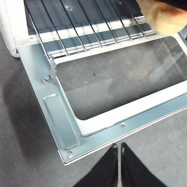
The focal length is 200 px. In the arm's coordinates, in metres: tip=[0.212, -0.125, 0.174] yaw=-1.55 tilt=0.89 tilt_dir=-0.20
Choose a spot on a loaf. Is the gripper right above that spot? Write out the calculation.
Loaf: pixel (166, 17)
Where the gripper would land: (90, 176)
Offset right in the image ~ 0.066 m
Offset up in the image ~ 0.168 m
Image right, in the arm's axes = (cos(yaw), sin(yaw)) = (cos(-1.55), sin(-1.55)) = (0.021, -1.000)
Image up, in the arm's axes = (-sin(yaw), cos(yaw)) = (1.000, 0.021)
Move = offset right * image right + offset up * image up = 0.066 * (0.021, -1.000) + 0.168 * (1.000, 0.021) = (0.169, -0.062) m
Target = tip + move = (0.212, -0.125) + (0.169, -0.062) = (0.381, -0.187) m
Distance to move = sqrt(0.169**2 + (-0.062)**2) = 0.180 m
Lined up (within 0.02 m)? 0.180 >= 0.02, so no
